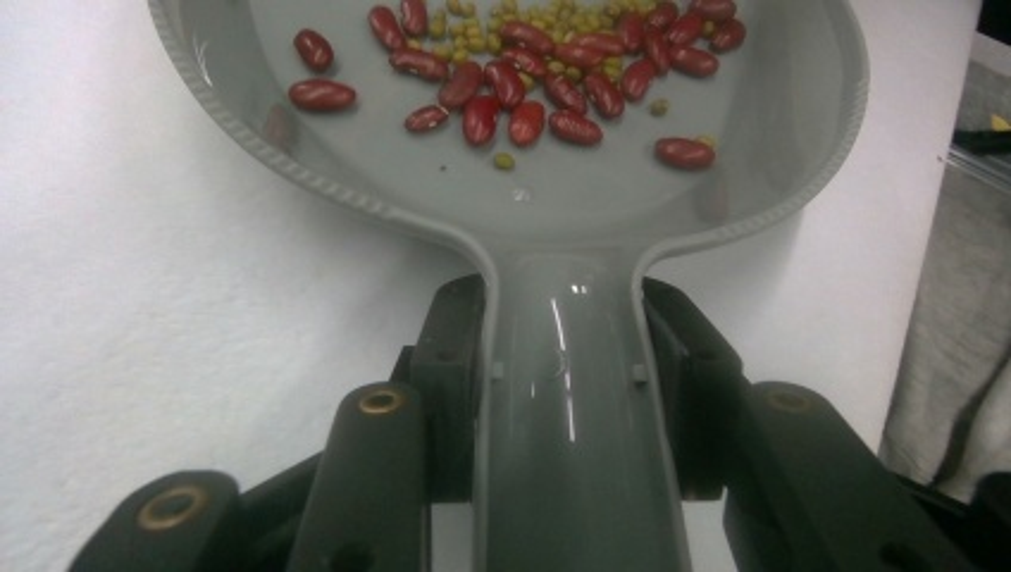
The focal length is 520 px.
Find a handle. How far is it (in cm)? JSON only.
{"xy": [578, 504], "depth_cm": 6.8}
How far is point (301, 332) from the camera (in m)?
0.12
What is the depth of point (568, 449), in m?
0.07
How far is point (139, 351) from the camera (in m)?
0.11
